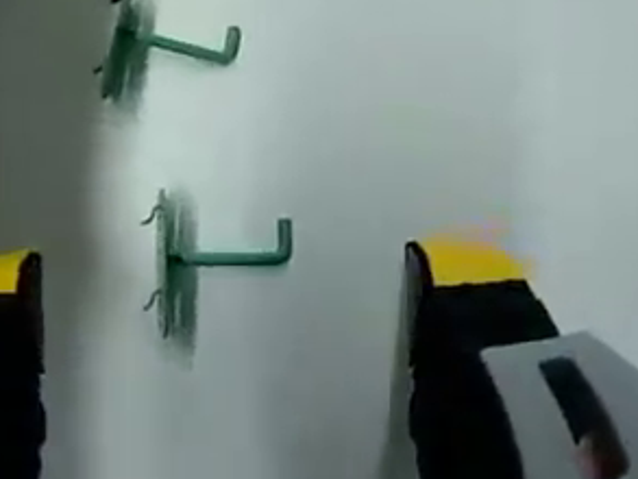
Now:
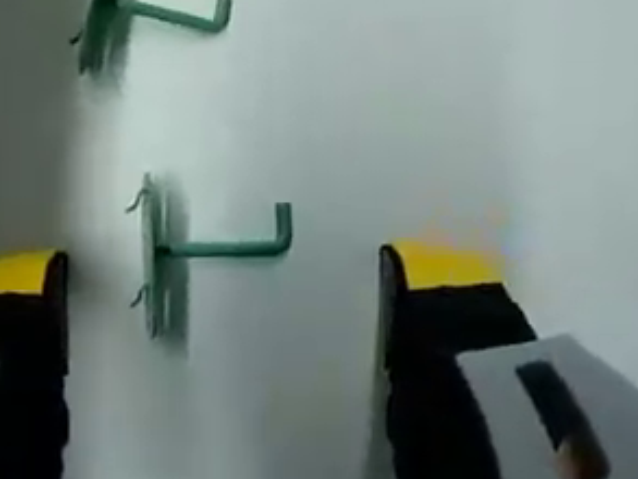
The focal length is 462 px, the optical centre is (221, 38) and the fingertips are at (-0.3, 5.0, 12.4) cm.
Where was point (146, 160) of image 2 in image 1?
[162, 177]
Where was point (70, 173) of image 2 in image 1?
[92, 191]
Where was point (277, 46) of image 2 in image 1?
[283, 74]
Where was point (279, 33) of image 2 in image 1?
[285, 62]
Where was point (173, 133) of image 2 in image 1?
[186, 153]
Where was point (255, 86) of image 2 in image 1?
[263, 110]
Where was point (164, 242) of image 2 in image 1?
[176, 251]
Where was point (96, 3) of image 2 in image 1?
[117, 36]
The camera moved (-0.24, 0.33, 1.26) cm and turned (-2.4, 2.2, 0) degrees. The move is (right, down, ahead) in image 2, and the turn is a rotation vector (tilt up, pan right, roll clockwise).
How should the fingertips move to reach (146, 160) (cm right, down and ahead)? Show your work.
Same point in image 1: (162, 177)
Lens distortion: small
With the camera's turn undone = (162, 177) rotated by (2.4, -2.2, 0) degrees = (145, 157)
Disparity in y = 157 - 160 = -3 px, too small to triangulate
Depth ~ 13.2 cm
Right of the camera = (x - centre x) * depth / focal length = (146 - 221) * 13.2 / 462 = -2.1 cm
Down from the camera = (y - centre y) * depth / focal length = (160 - 38) * 13.2 / 462 = 3.5 cm
From the fingertips = (right, down, depth) - fingertips = (-2.1, 3.5, 13.2) - (-0.3, 5.0, 12.4) = (-1.8, -1.5, 0.8) cm
Between the fingers? maybe
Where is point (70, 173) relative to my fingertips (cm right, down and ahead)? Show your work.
Same point in image 1: (92, 191)
Lens distortion: too large to triangulate
Depth ~ 13.0 cm
Right of the camera ~ -4.5 cm
Down from the camera ~ 4.0 cm
From the fingertips = (right, down, depth) - fingertips = (-4.5, 4.0, 13.0) - (-0.3, 5.0, 12.4) = (-4.2, -1.0, 0.6) cm
Between the fingers? maybe
